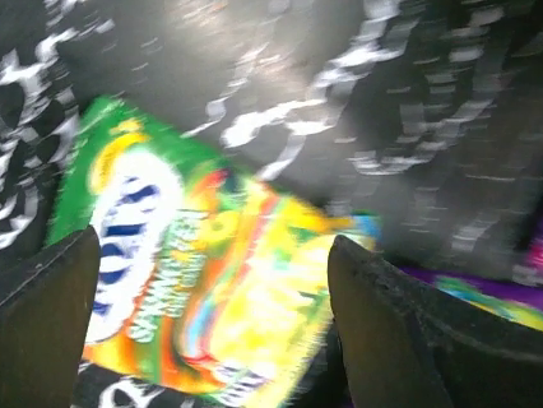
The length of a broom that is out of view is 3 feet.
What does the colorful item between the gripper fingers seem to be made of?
It seems to be made of thin, shiny plastic wrapping.

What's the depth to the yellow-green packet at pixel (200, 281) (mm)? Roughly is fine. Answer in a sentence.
The yellow-green packet at pixel (200, 281) sits 238 millimeters from the camera.

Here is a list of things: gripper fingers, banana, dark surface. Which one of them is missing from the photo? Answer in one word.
Banana

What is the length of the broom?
The broom is 3 feet long.

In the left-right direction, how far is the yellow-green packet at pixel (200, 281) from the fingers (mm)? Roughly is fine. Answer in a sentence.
To be in line with the yellow-green packet at pixel (200, 281), the fingertips should slide 6 millimeters to the left.

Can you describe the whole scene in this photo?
A colorful packet, mostly green, yellow and orange with a white oval label, lies on a dark surface with white streaky markings. Two dark gripper fingers reach in from the lower part of the view, on either side of the packet. Part of another item with purple and green on it shows at the right edge.

